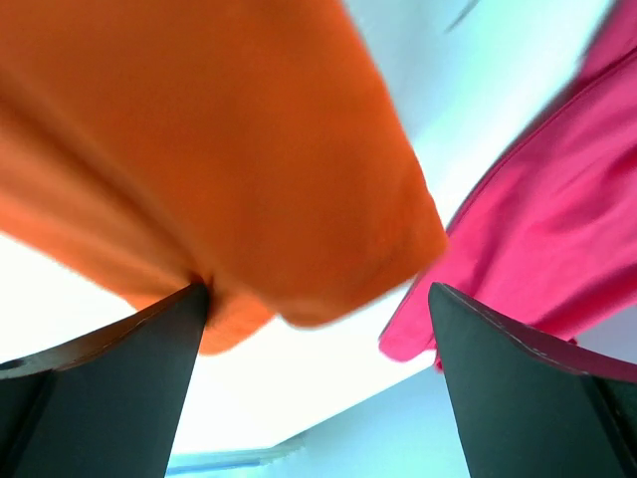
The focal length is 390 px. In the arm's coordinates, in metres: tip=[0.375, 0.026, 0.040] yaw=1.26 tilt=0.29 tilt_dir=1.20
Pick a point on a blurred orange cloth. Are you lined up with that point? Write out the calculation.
Blurred orange cloth: pixel (218, 149)
Spot straight below the gripper: (297, 233)
Offset right in the picture: about -0.024 m
Offset up in the picture: about 0.054 m
Picture right, in the arm's axes = (cos(yaw), sin(yaw)) = (cos(1.26), sin(1.26)) = (0.306, 0.952)
Picture up, in the arm's axes = (-sin(yaw), cos(yaw)) = (-0.952, 0.306)
Move = offset right * picture right + offset up * picture up = -0.024 * (0.306, 0.952) + 0.054 * (-0.952, 0.306) = (-0.059, -0.006) m
Target = tip + move = (0.375, 0.026) + (-0.059, -0.006) = (0.316, 0.020) m
Distance to move = sqrt((-0.059)^2 + (-0.006)^2) = 0.059 m
Lined up (within 0.02 m)? 0.059 >= 0.02, so no
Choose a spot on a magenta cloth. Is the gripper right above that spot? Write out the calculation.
Magenta cloth: pixel (556, 228)
Spot straight below the gripper: (297, 233)
Offset right in the picture: about 0.128 m
Offset up in the picture: about -0.018 m
Picture right, in the arm's axes = (cos(yaw), sin(yaw)) = (cos(1.26), sin(1.26)) = (0.306, 0.952)
Picture up, in the arm's axes = (-sin(yaw), cos(yaw)) = (-0.952, 0.306)
Move = offset right * picture right + offset up * picture up = 0.128 * (0.306, 0.952) + (-0.018) * (-0.952, 0.306) = (0.056, 0.116) m
Target = tip + move = (0.375, 0.026) + (0.056, 0.116) = (0.431, 0.142) m
Distance to move = sqrt(0.056^2 + 0.116^2) = 0.129 m
Lined up (within 0.02 m)? 0.129 >= 0.02, so no
